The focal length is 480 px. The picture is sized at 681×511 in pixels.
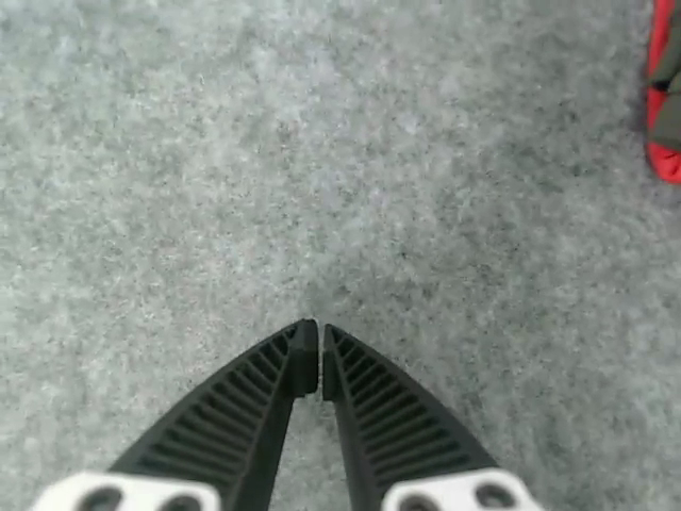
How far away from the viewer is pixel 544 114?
142mm

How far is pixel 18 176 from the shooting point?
0.479ft

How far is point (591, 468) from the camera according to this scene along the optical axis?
0.127 metres

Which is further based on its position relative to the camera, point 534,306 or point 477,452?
point 534,306

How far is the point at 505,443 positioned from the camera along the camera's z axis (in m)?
0.129

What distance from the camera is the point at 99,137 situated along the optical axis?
5.76 inches

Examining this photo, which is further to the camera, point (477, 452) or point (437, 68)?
point (437, 68)

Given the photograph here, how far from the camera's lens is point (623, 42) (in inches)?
5.64

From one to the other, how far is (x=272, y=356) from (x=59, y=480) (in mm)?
78

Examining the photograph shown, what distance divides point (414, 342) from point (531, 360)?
0.107 ft

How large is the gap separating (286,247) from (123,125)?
0.205 ft

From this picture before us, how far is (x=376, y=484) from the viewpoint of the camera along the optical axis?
0.260 feet

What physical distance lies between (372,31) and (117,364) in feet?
0.407

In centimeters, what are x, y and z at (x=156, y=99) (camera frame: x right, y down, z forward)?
(-5.9, -4.8, 14.7)

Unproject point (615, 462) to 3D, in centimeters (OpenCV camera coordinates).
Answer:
(7.0, 5.5, 12.7)

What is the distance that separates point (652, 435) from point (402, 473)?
8.7 cm

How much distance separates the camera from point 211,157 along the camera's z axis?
0.144m

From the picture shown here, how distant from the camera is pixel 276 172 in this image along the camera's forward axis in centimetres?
14.3

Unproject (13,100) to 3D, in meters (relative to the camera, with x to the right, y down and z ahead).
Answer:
(-0.105, -0.048, 0.149)

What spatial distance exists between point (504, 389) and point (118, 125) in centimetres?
13.7
